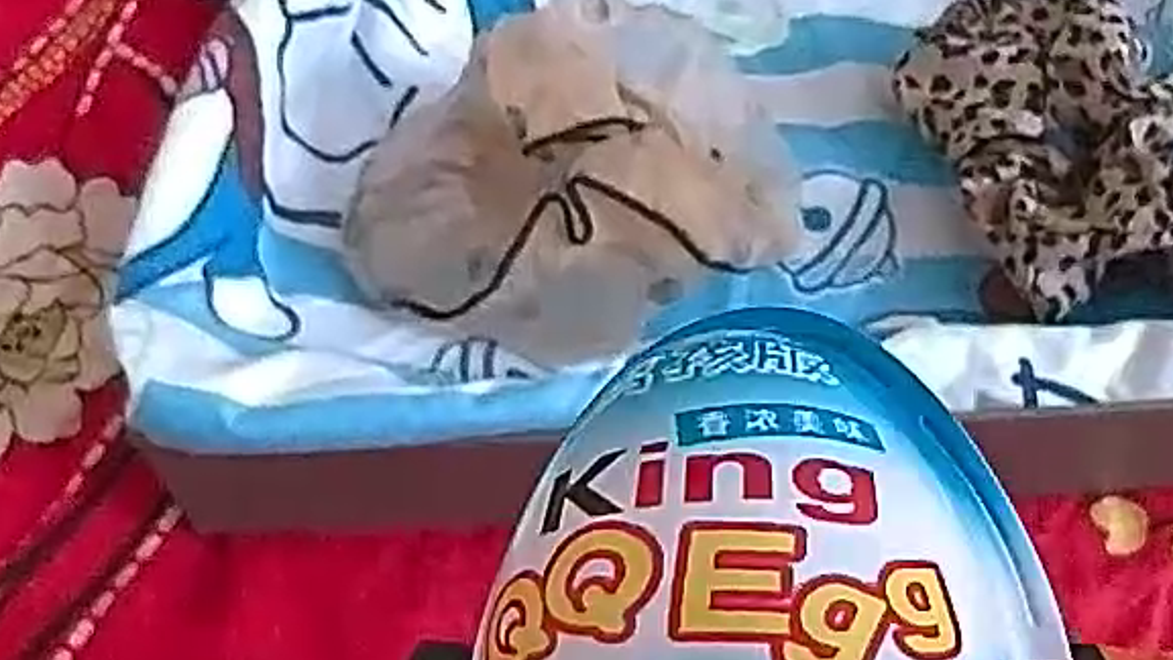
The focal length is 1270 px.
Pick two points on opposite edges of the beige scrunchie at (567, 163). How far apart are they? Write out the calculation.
Real size ≈ 9.9 cm
Edge pixels: (373, 292), (745, 84)
Apparent size = √((745 − 373)² + (292 − 84)²) = 426 px
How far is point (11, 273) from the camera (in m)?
0.283
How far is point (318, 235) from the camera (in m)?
0.298
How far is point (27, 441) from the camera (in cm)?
26.2
